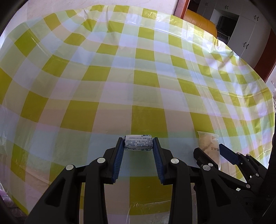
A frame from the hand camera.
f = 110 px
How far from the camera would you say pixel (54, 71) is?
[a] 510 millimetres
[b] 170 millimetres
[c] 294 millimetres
b
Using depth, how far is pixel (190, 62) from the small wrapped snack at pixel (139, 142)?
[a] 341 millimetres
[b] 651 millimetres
a
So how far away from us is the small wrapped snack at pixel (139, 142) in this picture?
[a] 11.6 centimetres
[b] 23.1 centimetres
a
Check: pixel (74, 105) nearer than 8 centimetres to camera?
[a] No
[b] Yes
a
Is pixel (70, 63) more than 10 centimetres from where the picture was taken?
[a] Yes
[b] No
a
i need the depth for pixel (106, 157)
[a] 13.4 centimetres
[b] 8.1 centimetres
b
